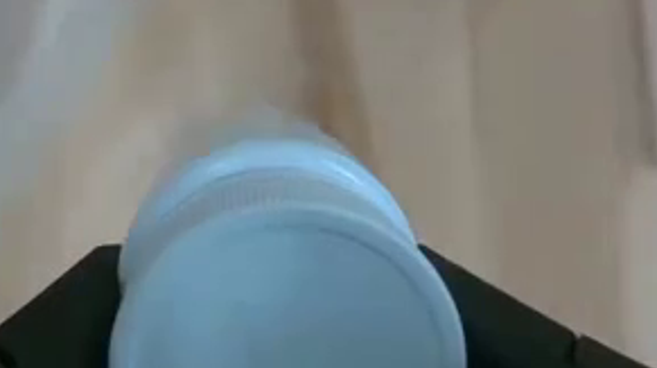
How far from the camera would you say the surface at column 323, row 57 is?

Looks like 250 millimetres.

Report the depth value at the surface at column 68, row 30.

Maybe 242 millimetres.

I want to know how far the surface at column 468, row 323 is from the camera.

About 85 millimetres from the camera.

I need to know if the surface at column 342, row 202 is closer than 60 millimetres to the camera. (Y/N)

N

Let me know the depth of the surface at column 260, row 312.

It's about 75 millimetres away.

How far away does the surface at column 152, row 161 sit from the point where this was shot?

That's 248 millimetres.

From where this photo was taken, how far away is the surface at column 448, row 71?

Looks like 253 millimetres.

